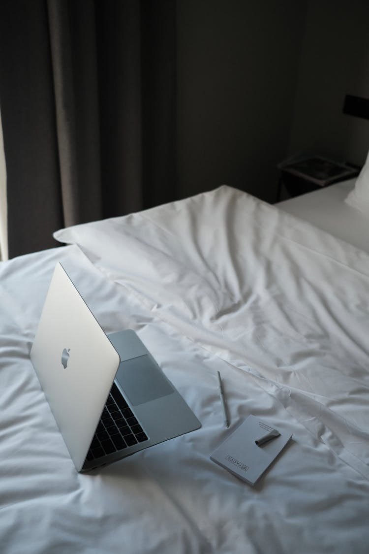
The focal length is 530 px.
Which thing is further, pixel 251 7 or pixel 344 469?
pixel 251 7

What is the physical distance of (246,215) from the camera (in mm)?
1782

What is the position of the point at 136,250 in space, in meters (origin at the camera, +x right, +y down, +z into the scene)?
(-0.14, -0.07, 1.50)

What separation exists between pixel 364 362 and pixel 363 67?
1839 millimetres

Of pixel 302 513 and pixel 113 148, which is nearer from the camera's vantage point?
pixel 302 513

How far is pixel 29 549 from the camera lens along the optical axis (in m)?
0.76

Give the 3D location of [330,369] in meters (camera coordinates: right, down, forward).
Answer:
(0.31, 0.20, 1.13)

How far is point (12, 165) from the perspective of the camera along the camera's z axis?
2113 mm

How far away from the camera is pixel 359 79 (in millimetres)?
2539

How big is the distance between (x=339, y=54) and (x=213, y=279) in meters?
1.74

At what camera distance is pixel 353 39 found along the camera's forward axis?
2.51 m

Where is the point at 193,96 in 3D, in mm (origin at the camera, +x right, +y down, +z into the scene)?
(43, -906, 2656)

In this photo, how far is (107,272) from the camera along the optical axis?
4.87ft

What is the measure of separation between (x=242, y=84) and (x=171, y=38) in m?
0.60

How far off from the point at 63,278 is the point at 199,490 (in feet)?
1.66

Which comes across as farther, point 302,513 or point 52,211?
point 52,211

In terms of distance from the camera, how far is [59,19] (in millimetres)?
1903

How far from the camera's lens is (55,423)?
102cm

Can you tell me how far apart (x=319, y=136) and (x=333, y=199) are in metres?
0.89

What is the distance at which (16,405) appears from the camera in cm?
104

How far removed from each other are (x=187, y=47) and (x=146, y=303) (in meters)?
1.63

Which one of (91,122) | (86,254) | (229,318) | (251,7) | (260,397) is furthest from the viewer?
(251,7)

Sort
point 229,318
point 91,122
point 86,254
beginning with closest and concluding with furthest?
point 229,318 → point 86,254 → point 91,122
